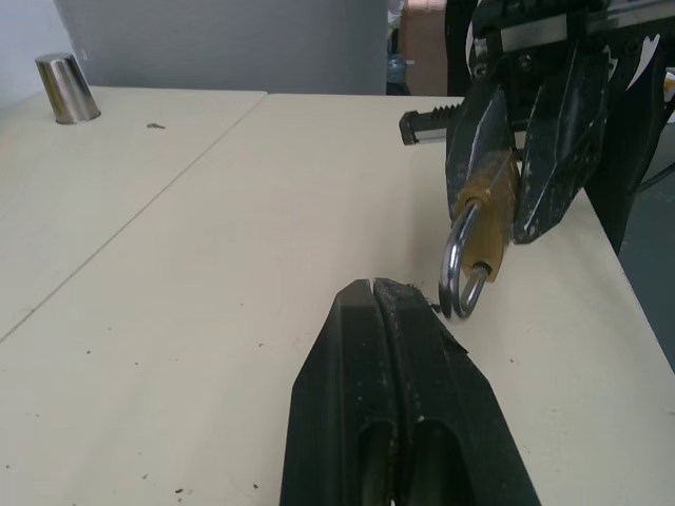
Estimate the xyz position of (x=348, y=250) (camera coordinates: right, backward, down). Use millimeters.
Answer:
(9, -325, -3)

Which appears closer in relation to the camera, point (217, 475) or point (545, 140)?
point (545, 140)

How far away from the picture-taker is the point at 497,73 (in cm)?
14.4

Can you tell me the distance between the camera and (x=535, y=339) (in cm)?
24.9

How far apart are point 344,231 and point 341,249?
0.025 metres

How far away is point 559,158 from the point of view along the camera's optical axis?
0.109 metres

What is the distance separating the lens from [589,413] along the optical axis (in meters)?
0.210

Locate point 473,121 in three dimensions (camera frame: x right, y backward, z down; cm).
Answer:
(4.2, -12.8, -4.1)

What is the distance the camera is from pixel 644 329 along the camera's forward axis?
0.835ft

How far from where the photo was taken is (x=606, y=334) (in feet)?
0.825

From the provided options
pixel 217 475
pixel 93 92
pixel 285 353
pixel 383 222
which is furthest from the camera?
pixel 93 92

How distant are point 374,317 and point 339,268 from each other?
233 mm

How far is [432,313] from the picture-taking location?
0.075m

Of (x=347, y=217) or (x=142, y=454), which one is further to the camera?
(x=347, y=217)

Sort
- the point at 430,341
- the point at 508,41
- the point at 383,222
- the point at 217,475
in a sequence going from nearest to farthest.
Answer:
1. the point at 430,341
2. the point at 508,41
3. the point at 217,475
4. the point at 383,222

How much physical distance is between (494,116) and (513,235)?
0.145ft

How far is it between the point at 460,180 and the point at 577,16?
2.77 inches

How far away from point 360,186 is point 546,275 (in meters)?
0.186

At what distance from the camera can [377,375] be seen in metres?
0.065

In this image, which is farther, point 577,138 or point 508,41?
point 508,41

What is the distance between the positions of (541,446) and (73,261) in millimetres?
345

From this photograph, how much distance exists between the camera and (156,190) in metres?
0.415

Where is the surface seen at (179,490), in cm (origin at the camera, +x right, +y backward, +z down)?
(-7.2, -18.9, 10.9)
